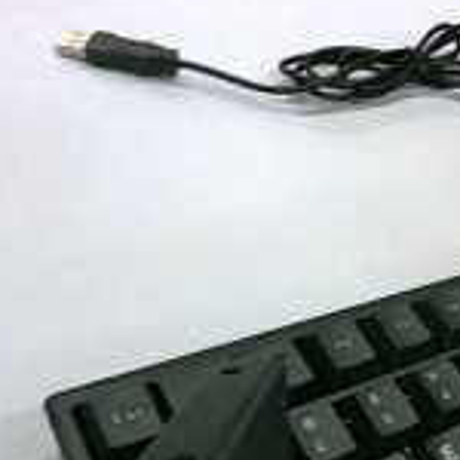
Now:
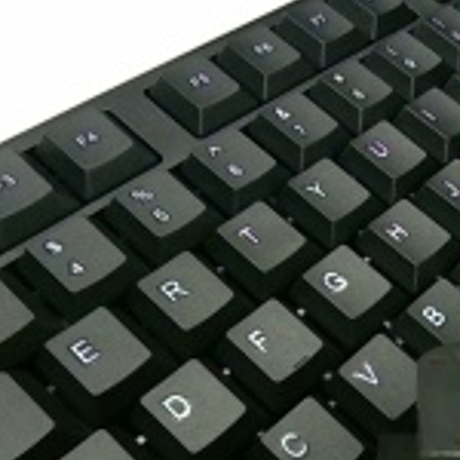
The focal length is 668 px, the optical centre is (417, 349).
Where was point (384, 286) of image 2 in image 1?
out of view
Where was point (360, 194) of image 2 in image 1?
out of view
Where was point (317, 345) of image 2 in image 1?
out of view
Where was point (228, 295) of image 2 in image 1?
out of view
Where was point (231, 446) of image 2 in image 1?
out of view
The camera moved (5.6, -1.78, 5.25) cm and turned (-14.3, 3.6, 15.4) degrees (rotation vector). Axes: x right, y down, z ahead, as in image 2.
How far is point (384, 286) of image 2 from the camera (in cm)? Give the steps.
Match in image 1: out of view, so can't triangulate
Depth ≈ 13.2 cm
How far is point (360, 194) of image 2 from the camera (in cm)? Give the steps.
Match in image 1: out of view, so can't triangulate
Depth ≈ 14.2 cm
